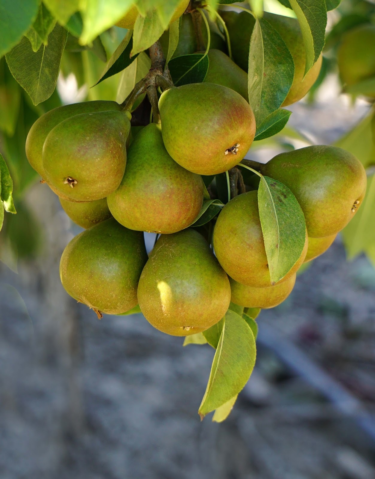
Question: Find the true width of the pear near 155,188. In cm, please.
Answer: The pear near 155,188 is roughly 6.3 cm across.

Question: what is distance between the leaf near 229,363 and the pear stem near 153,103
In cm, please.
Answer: The distance separating the leaf near 229,363 and the pear stem near 153,103 is roughly 19.3 cm.

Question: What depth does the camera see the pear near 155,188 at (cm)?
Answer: In camera coordinates, the pear near 155,188 has a depth of 47.4 cm.

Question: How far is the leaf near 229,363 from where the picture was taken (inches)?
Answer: Measured from the camera, the leaf near 229,363 is 20.8 in away.

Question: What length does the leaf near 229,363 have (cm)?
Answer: At its longest, the leaf near 229,363 measures roughly 7.7 cm.

